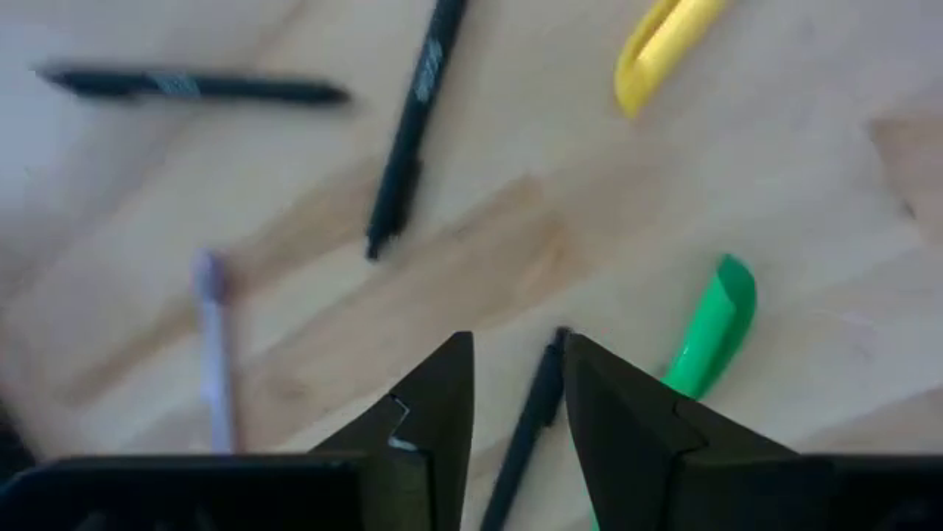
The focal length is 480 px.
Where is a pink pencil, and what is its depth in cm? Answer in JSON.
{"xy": [217, 338], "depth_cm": 24.3}
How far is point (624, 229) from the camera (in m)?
0.191
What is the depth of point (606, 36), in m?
0.176
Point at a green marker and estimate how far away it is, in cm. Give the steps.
Location: (712, 325)
Endpoints: (692, 317), (743, 342)
Size in the image = √((743 − 692)² + (342 − 317)²) = 57 px
Real size ≈ 2.2 cm
Distance = focal length × real size ÷ size in the image = 480 × 2.2 ÷ 57 = 18.5 cm
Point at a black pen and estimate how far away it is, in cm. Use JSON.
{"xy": [526, 428], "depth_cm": 21.3}
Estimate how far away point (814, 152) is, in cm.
17.1
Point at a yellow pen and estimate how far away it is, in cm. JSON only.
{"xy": [665, 42], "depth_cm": 16.5}
